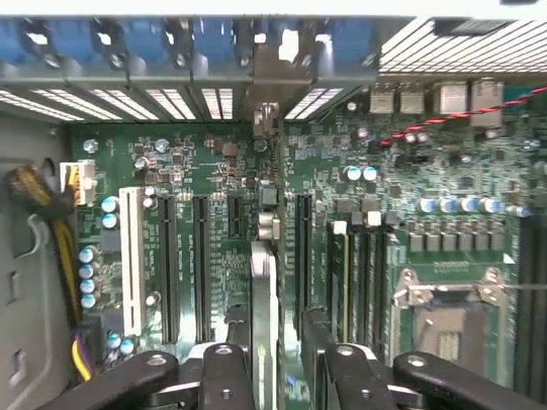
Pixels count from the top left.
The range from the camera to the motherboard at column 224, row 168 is 239 millimeters.
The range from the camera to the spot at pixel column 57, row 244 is 215 millimeters.
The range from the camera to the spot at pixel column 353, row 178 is 241 millimeters.
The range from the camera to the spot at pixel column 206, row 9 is 87 millimeters.
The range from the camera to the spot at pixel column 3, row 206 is 169 millimeters.
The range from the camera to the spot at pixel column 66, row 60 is 122 millimeters.
